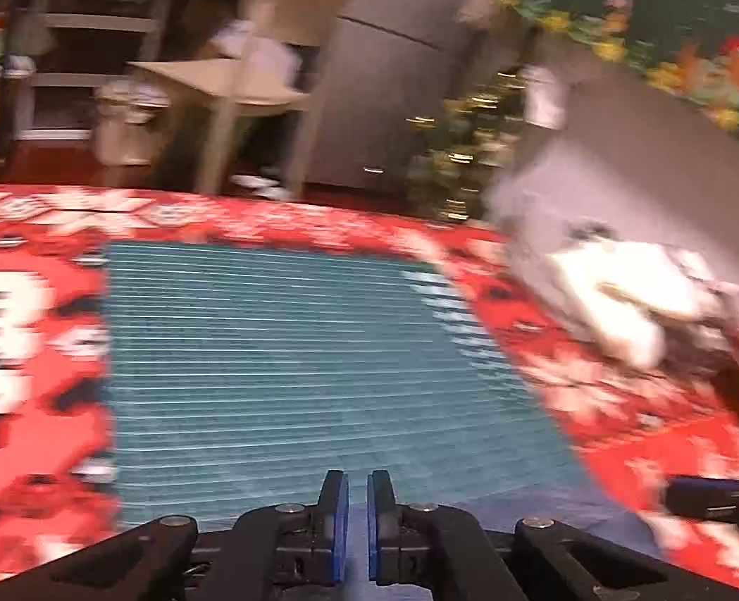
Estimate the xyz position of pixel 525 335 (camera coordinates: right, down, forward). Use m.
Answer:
(0.139, 0.030, 0.456)

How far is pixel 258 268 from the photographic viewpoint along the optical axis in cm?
39.0

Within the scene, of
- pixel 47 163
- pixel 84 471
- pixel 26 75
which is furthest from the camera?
pixel 47 163

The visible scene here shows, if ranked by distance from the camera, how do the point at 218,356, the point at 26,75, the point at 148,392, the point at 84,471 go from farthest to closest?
1. the point at 26,75
2. the point at 218,356
3. the point at 148,392
4. the point at 84,471

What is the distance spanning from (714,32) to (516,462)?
1.171 metres

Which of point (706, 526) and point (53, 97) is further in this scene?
point (53, 97)

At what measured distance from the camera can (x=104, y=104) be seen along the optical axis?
1418 mm

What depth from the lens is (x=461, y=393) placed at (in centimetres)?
34.9

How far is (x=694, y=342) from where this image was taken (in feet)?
1.553

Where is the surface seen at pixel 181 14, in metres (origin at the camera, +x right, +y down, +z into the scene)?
(-0.617, -0.977, 1.493)

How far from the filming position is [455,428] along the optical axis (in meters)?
0.318

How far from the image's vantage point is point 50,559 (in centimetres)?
16.4

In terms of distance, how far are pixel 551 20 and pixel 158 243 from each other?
4.351 ft

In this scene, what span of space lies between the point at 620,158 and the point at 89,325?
140.2cm

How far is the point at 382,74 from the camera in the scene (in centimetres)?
162.5

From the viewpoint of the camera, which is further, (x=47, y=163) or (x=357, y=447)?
(x=47, y=163)

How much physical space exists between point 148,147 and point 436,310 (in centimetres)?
143.1

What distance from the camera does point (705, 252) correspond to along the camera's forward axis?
1.103 metres

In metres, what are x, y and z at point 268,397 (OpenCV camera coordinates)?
(-0.057, 0.053, 0.287)

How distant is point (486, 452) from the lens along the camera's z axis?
31.0 cm

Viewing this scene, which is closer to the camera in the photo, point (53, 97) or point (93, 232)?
point (93, 232)

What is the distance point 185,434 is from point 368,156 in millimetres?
1673

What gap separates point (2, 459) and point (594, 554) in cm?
23.8
